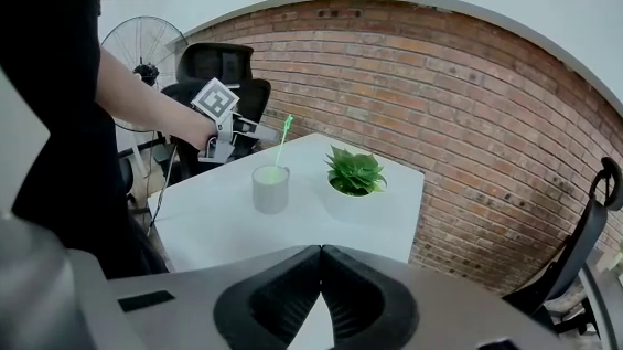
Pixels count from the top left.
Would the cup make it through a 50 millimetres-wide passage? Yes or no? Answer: no
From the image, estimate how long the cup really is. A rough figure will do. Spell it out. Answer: one hundred sixteen millimetres
